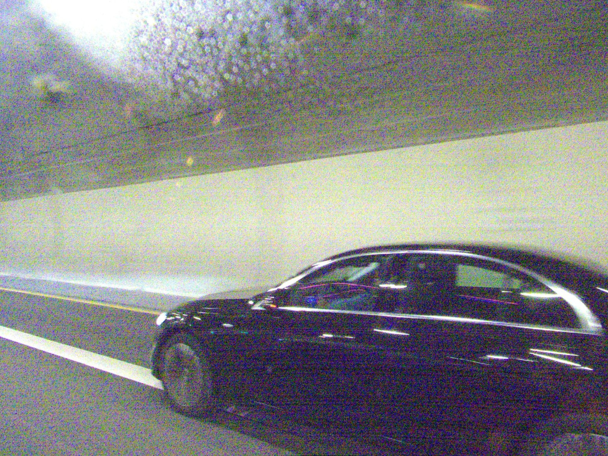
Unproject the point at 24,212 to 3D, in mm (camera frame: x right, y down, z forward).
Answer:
(-11198, -578, 15691)

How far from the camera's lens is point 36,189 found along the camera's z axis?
14.5 meters

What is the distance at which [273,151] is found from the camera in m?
8.06

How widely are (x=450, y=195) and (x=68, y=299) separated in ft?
30.5

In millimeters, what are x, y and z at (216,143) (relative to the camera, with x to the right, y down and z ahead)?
(-2021, -1877, 8844)

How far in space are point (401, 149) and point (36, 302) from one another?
357 inches

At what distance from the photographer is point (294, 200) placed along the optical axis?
810 centimetres

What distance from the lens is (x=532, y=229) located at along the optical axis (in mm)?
5552

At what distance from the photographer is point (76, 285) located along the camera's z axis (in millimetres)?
11955

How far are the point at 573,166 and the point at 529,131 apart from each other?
766mm

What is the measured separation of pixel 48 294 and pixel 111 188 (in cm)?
335

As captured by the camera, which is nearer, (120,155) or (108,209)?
(120,155)

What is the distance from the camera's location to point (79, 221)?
13.4 metres

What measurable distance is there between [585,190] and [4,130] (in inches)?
644

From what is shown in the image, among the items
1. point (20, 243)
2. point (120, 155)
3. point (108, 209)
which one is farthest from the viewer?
point (20, 243)

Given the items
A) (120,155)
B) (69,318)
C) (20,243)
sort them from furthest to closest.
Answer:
(20,243) > (120,155) > (69,318)

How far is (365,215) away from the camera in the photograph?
717 centimetres

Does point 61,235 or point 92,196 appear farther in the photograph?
point 61,235

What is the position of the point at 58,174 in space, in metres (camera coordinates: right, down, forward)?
(-8.33, -1.73, 13.23)

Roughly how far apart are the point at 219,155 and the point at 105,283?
241 inches

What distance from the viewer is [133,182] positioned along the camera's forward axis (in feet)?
36.5

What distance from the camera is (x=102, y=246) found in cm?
1255

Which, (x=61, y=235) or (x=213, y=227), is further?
(x=61, y=235)
